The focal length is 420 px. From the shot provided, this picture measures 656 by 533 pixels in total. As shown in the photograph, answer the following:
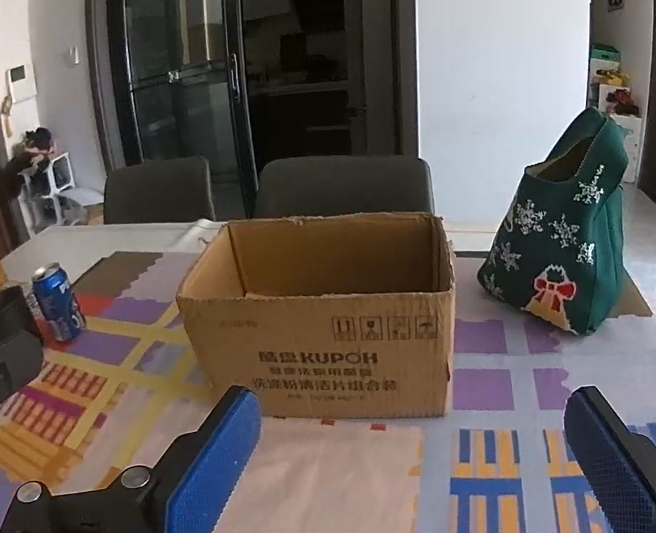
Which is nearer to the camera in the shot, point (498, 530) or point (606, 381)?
point (498, 530)

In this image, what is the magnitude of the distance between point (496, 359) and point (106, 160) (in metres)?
2.072

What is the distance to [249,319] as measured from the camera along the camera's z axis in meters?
0.335

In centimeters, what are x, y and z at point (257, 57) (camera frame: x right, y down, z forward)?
(-72.7, -190.7, 355.5)

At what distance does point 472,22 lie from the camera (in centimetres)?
116.8

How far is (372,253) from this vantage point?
1.475ft

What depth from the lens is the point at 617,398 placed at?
0.338 metres

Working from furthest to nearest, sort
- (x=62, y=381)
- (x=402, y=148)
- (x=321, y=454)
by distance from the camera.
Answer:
(x=402, y=148)
(x=62, y=381)
(x=321, y=454)

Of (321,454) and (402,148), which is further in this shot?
(402,148)

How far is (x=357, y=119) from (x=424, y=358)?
5.107ft

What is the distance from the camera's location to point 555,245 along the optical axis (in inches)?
16.17

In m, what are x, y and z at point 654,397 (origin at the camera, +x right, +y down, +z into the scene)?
(0.329, 0.139, 0.324)

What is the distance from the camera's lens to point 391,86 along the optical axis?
1.498m

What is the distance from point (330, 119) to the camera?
3.406m

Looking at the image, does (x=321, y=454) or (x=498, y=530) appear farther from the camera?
(x=321, y=454)

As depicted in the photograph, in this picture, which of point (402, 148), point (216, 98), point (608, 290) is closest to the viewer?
point (608, 290)

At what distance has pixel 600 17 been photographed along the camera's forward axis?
3.117 m

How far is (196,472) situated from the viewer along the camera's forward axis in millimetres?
80

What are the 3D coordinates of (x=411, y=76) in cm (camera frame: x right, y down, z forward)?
(26.0, -64.7, 131.7)

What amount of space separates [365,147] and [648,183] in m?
2.638

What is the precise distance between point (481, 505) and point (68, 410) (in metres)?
0.471

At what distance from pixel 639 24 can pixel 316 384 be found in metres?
3.850

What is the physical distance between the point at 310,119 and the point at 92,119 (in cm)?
202.2
